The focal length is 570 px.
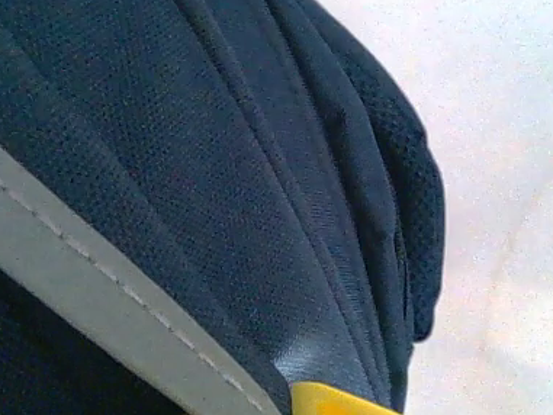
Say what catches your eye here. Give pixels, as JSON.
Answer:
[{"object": "bag", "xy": [137, 97]}]

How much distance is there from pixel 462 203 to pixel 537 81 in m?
0.100

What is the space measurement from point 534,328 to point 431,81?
182mm

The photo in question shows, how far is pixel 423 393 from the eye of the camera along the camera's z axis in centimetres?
31.3

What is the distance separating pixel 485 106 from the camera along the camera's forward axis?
12.72 inches

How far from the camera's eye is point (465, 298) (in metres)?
0.327

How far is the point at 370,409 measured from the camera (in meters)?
0.080

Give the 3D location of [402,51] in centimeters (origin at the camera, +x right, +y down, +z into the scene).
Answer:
(6.3, -7.8, 28.4)

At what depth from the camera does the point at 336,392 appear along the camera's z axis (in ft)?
0.281

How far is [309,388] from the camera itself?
87 millimetres

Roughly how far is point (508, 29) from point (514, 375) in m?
0.213

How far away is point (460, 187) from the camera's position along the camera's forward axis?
31.7cm

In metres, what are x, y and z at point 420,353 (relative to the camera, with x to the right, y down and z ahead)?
(0.078, 0.079, 0.309)

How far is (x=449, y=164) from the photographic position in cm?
31.0
